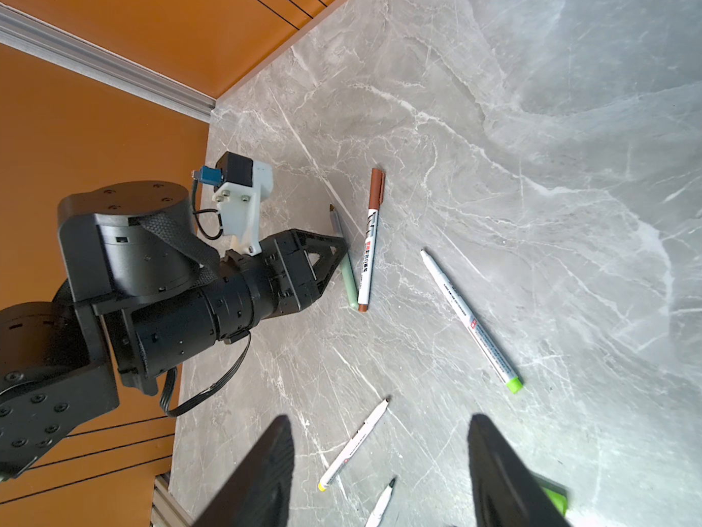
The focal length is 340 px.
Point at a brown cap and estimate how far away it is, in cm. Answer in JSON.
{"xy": [376, 198], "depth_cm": 36.0}
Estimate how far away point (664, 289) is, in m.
0.20
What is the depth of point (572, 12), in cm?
25.8
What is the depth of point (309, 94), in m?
0.48
